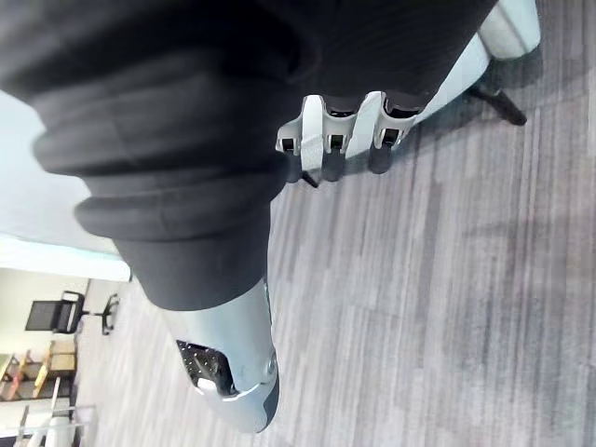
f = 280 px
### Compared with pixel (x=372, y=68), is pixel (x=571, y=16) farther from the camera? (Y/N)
Y

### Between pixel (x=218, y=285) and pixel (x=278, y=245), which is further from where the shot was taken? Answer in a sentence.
Looking at pixel (x=278, y=245) and pixel (x=218, y=285), the one further back is pixel (x=278, y=245).

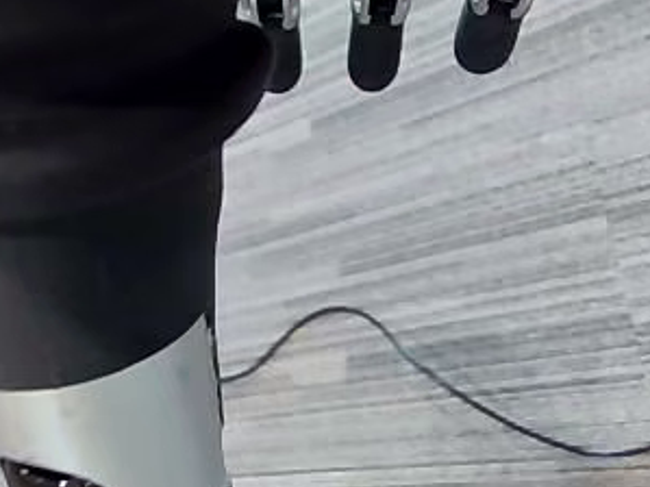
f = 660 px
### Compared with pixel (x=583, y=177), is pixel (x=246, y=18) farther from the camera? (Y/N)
N

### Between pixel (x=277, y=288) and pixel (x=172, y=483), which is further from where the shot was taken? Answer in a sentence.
Looking at pixel (x=172, y=483) and pixel (x=277, y=288), the one further back is pixel (x=277, y=288).

